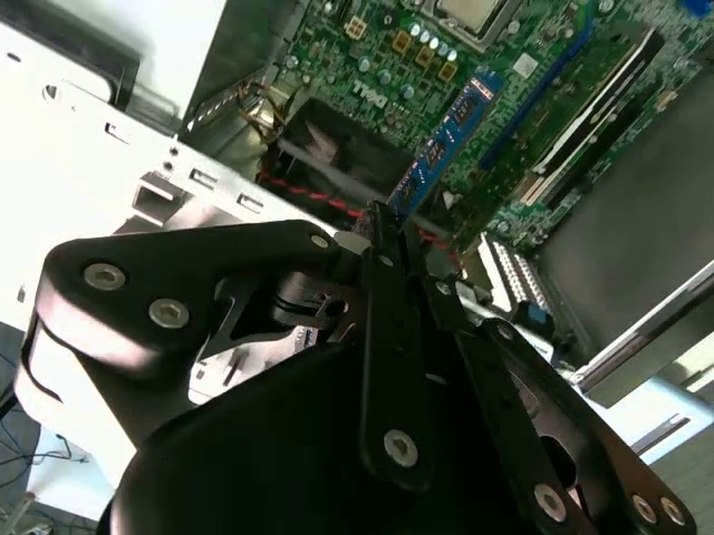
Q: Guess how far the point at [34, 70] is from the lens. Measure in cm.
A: It's roughly 17.0 centimeters from the lens.
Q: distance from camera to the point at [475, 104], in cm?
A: Somewhere near 14.2 centimeters.
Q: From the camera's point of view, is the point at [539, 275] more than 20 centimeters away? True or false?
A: True
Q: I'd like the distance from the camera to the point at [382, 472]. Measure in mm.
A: I'd estimate 61 millimeters.
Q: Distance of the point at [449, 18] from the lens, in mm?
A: That's 280 millimeters.
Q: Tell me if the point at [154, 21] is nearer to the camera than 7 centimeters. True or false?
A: False
